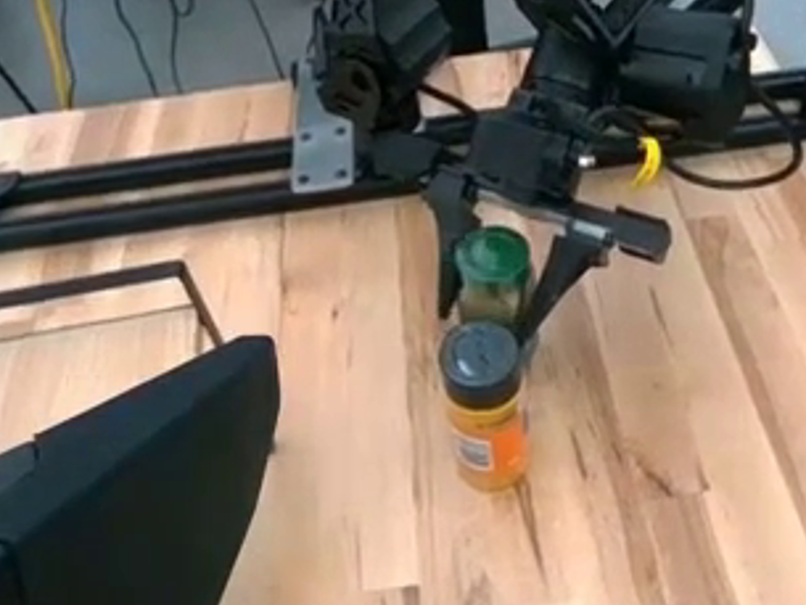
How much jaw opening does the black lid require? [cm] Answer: around 4.1 cm
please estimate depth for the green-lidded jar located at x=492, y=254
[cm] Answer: around 51.2 cm
